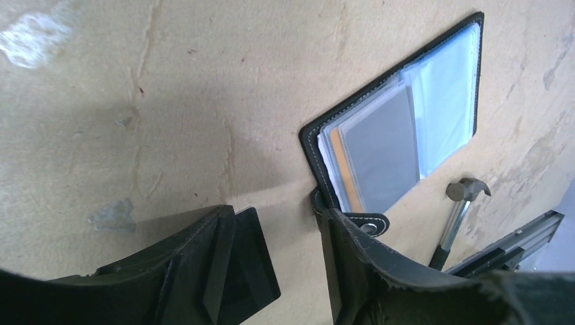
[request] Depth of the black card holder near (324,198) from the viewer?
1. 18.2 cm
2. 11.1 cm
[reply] 1. 18.2 cm
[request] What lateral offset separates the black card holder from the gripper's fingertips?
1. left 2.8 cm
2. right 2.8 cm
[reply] 2. right 2.8 cm
